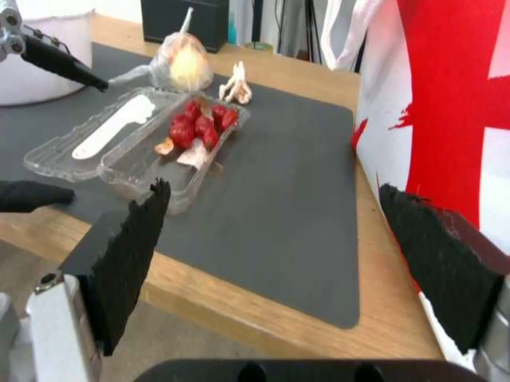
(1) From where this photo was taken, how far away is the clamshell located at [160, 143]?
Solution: 35.3 cm
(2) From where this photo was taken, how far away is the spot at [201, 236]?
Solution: 25.9 cm
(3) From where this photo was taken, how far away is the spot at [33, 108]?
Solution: 37.8 cm
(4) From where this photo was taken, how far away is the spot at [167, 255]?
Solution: 24.0 cm
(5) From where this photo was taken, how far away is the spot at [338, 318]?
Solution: 21.9 cm
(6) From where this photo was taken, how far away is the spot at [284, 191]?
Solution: 32.2 cm
